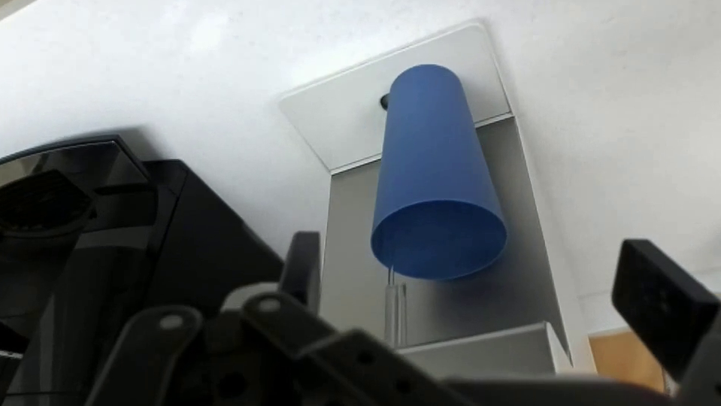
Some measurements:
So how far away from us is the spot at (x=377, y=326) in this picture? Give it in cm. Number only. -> 40.2
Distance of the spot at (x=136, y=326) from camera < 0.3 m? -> yes
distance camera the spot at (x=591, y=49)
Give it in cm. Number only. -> 43.7
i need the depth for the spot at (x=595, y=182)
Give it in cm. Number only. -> 55.0
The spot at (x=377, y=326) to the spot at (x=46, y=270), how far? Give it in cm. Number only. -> 34.6
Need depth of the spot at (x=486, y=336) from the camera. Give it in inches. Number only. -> 10.3
